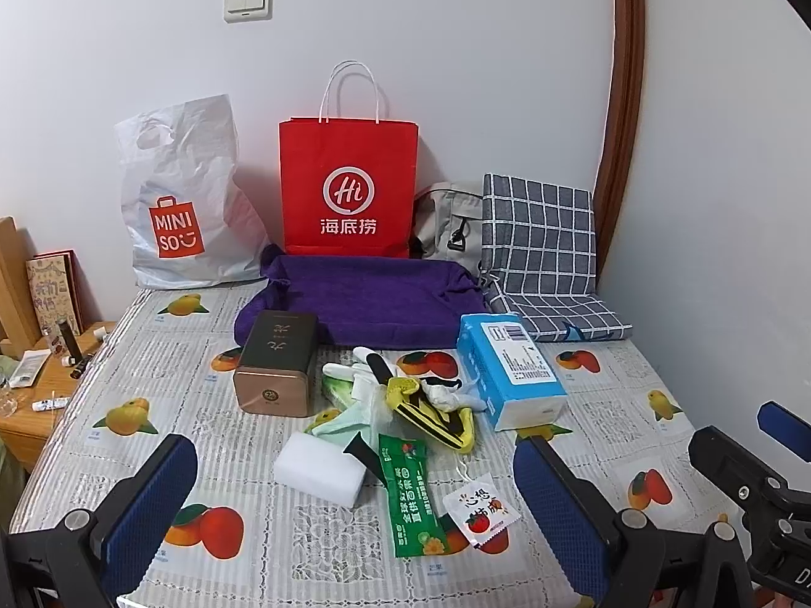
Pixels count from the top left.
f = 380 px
which direction does the white sponge need to be dragged to reach the grey bag at 446,219, right or left? Right
Relative to the photo, should the pale green cloth at 345,417 be pushed down or up so it arrives at the purple fabric tray at 369,303? Up
would the white sponge travel farther from the camera or closer to it on its way to the grey bag at 446,219? Farther
In terms of the image's left and right, which way does the green packet go to reach the wooden bedside stand at 36,389? Left
The white sponge stays put while the red paper bag at 348,188 is moved to it. Is that move closer to the camera or farther from the camera? Closer
Using the wrist camera's axes, express the position of the checked cushion at 542,247 relative to the wooden bedside stand at 36,389 as left/right, up/down and forward/back distances. 104.1 cm right, 28.1 cm up, 1.5 cm forward
Depth from the camera, the red paper bag at 348,188 as reference: is the small white sachet farther or closer? Closer
Would carrying the yellow-and-black sock to the purple fabric tray at 369,303 move it farther from the camera or closer to the camera? Farther
